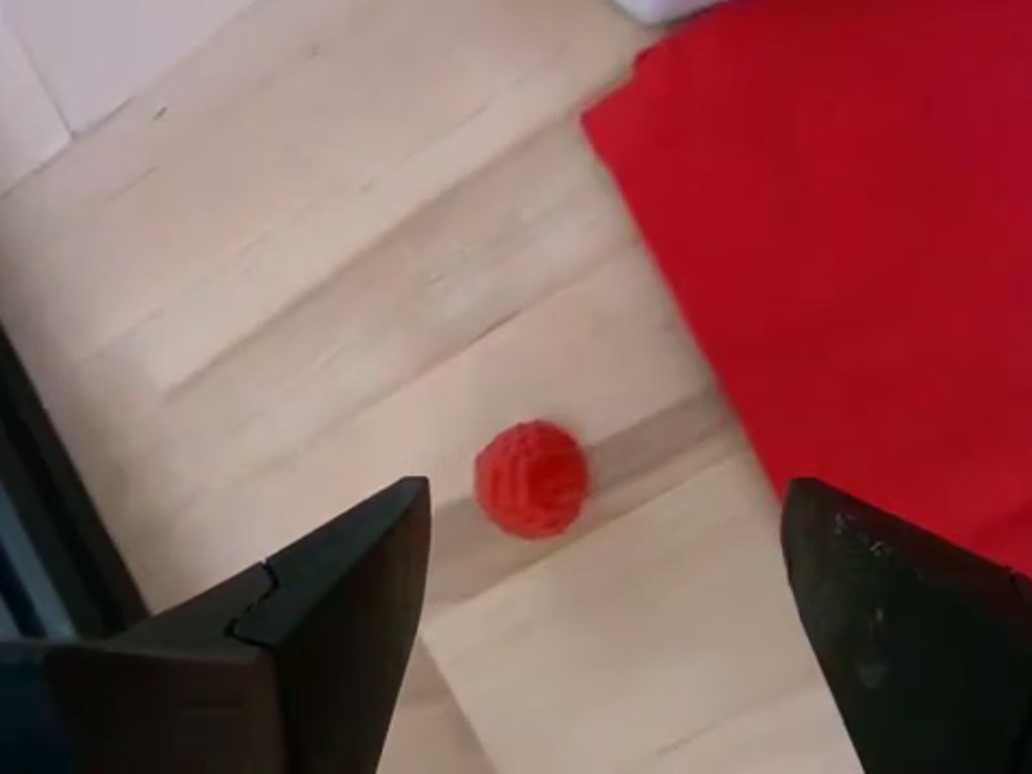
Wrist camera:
The red cloth at 957,251 stays put; if you carried the small red berry there, would you move it right or left across the image?
right
Please say whether the small red berry is too wide for gripper fingers that open to 0.4 inches.
yes
When the small red berry is moved to the red cloth at 957,251, is the motion up or down in the image?
up
